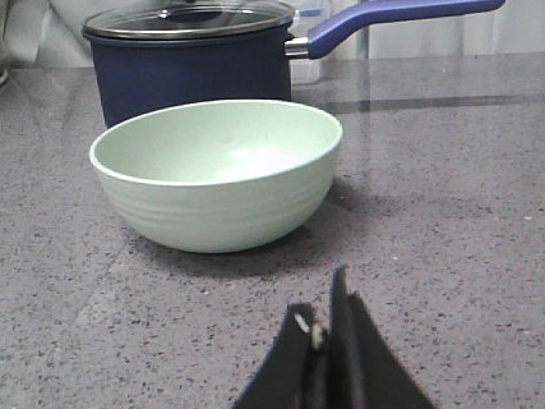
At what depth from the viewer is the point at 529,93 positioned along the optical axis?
21.43 inches

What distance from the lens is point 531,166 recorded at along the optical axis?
1.288ft

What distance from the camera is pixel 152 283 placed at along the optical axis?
31.4cm

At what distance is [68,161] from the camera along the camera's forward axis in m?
0.50

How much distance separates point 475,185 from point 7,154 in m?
0.38

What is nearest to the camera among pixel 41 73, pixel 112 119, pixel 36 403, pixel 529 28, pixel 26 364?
pixel 36 403

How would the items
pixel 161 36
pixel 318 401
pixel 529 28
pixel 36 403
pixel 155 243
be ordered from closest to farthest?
pixel 318 401
pixel 36 403
pixel 155 243
pixel 161 36
pixel 529 28

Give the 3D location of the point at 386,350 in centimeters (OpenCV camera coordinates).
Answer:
(1.7, 2.2, 9.4)

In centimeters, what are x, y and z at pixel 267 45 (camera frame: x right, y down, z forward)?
(-0.4, -11.8, 46.1)

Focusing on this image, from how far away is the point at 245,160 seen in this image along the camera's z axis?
0.40 metres

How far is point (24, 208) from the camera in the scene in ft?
1.38

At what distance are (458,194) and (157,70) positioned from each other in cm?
22.8

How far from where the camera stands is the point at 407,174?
15.88 inches

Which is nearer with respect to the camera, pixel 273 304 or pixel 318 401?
pixel 318 401

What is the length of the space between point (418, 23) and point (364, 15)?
0.854ft

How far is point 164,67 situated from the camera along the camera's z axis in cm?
44.6

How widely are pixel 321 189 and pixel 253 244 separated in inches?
1.70

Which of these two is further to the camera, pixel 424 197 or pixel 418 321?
pixel 424 197

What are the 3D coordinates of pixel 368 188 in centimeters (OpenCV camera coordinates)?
(6.1, -1.0, 39.2)

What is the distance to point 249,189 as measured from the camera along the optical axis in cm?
28.1

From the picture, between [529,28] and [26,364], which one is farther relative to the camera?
[529,28]

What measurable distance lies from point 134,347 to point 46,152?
0.996 ft

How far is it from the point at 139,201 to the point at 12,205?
171mm
